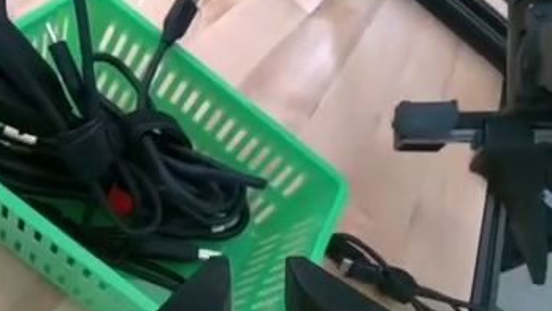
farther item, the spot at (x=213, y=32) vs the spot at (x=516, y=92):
The spot at (x=213, y=32).
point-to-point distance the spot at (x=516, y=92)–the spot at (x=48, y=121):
24 cm.
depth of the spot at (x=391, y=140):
41 cm.
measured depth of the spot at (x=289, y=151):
25 cm.
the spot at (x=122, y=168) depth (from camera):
20 cm.
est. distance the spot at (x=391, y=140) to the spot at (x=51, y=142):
28 cm.
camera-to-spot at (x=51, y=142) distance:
18 cm.
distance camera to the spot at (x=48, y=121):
17 cm.
